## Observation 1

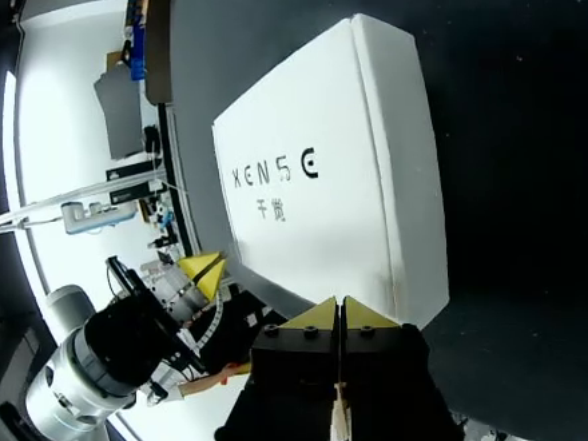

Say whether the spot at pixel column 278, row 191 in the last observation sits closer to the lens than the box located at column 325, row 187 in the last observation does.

No.

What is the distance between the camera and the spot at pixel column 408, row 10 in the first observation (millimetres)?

98 mm.

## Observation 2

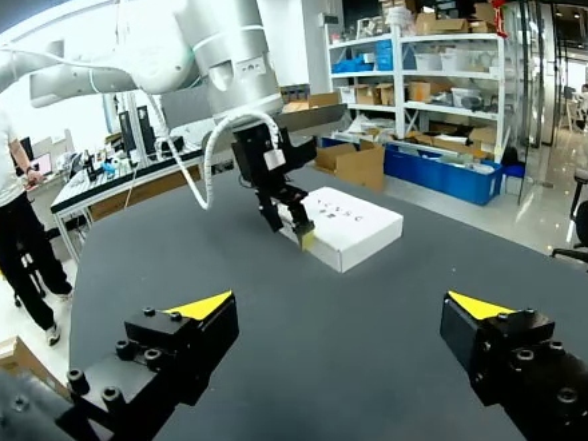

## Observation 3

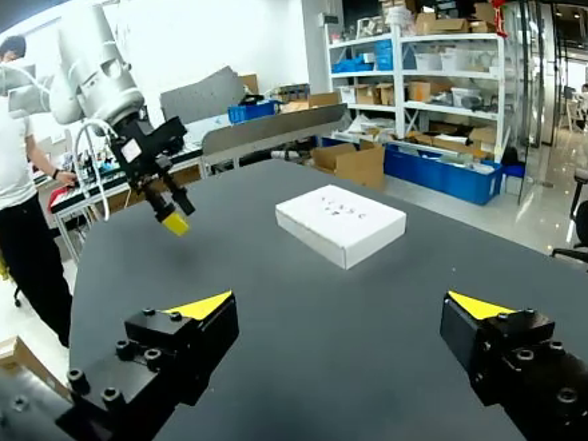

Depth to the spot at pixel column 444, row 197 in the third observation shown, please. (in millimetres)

2104 mm.

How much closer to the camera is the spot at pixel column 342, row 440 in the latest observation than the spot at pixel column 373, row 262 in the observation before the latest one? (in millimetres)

216 mm.

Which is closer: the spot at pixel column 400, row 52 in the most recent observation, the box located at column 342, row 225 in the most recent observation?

The box located at column 342, row 225 in the most recent observation.

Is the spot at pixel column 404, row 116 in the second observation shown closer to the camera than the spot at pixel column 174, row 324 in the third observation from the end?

No.

